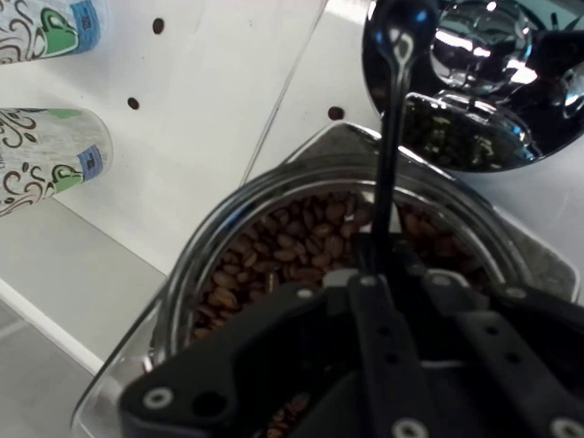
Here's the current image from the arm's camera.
<question>Based on this photo, what's the distance between the black spoon near (389,158) and the point at (111,100)?</question>
<answer>about 12.1 in</answer>
<question>Based on this photo, what's the distance between the point at (220,82) and the point at (247,21)?</question>
<answer>about 1.8 in</answer>
<question>Based on this photo, what's the distance between the point at (579,415) and the point at (303,72)?</question>
<answer>about 9.9 in</answer>
<question>Based on this photo, what's the distance between the point at (496,346) and the point at (222,337)?</question>
<answer>about 2.4 in</answer>
<question>Next: the point at (579,415) or the black spoon near (389,158), which is closer to the camera?</question>
<answer>the point at (579,415)</answer>
<question>What's the distance to the point at (496,346) from the camera position?</question>
<answer>about 3.6 in</answer>
<question>Camera-to-point at (111,100) range?</question>
<answer>about 14.6 in</answer>
<question>Measured from the camera, is the point at (222,337) farther than the point at (220,82)?</question>
<answer>no</answer>
